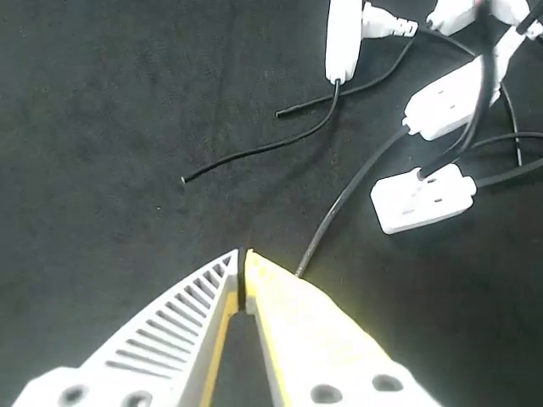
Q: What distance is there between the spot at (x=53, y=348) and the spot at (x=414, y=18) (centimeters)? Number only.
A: 32.2
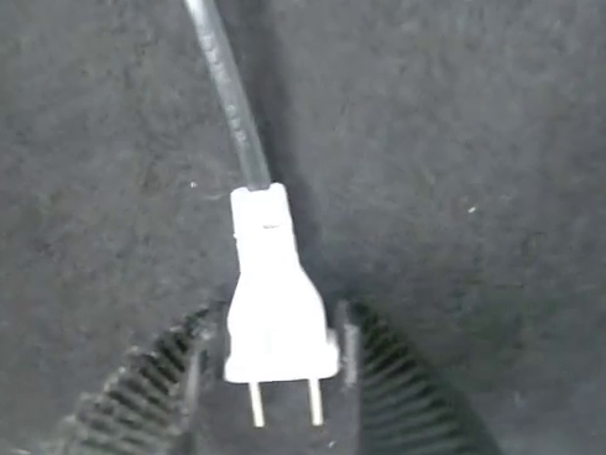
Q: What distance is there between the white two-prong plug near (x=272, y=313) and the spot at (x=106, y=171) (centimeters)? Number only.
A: 4.2
